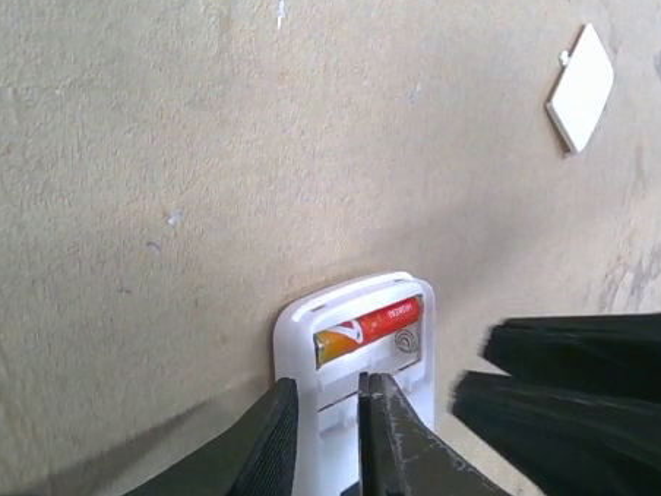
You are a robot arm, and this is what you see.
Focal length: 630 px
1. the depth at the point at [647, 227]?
36.6 cm from the camera.
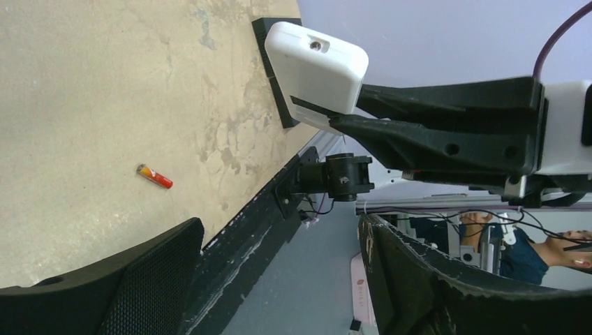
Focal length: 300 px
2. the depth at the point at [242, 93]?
49.7 cm from the camera.
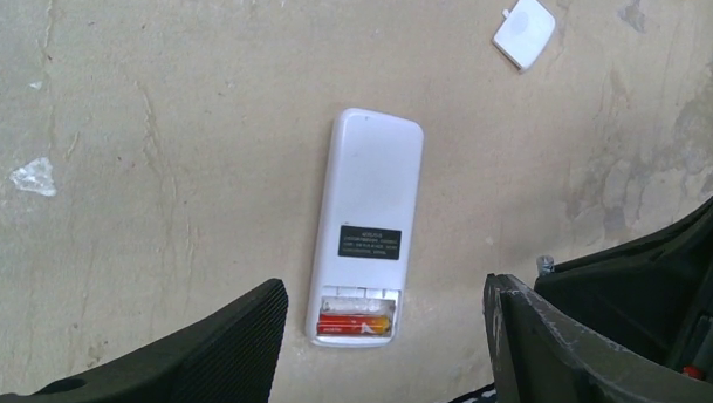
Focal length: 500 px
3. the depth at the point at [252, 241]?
27.9 cm from the camera.
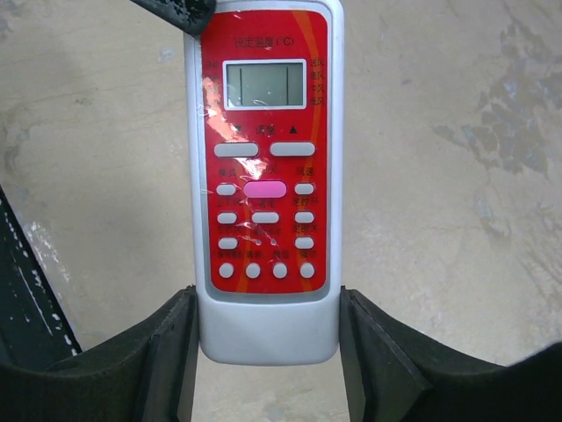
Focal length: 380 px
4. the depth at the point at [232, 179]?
12.9 cm from the camera.
